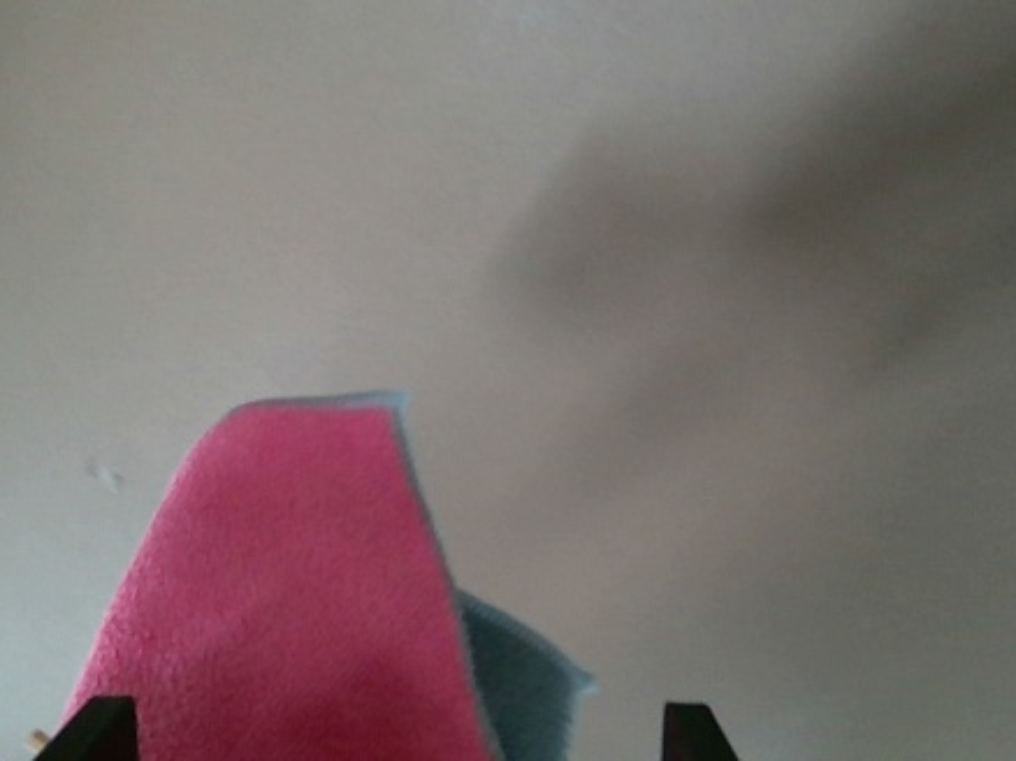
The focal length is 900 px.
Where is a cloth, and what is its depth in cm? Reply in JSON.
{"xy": [356, 731], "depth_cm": 17.9}
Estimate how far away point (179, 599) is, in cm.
20.0
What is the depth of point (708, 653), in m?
0.473
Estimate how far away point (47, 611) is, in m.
0.756
